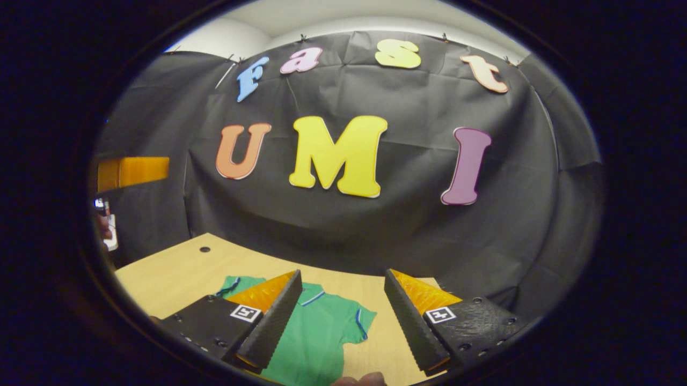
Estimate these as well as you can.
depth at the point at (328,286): 51.9 cm
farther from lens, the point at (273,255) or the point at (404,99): the point at (273,255)
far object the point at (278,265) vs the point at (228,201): the point at (228,201)
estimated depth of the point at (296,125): 60.7 cm
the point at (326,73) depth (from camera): 55.4 cm
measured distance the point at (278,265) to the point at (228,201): 42.7 cm
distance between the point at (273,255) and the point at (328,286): 34.3 cm
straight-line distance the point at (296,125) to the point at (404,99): 43.3 cm
